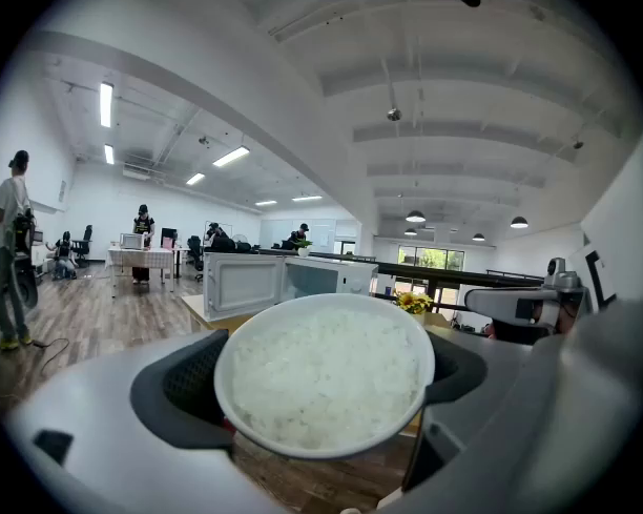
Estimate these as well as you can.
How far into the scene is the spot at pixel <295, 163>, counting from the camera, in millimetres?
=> Close to 1942 millimetres.
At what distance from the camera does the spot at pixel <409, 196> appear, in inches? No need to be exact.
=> 188 inches, roughly.
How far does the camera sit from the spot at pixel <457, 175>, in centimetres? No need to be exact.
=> 327 centimetres.
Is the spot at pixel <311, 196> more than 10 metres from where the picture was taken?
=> no
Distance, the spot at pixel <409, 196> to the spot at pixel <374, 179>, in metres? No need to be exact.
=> Best guess: 1.39 metres.
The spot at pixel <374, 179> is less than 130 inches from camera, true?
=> no
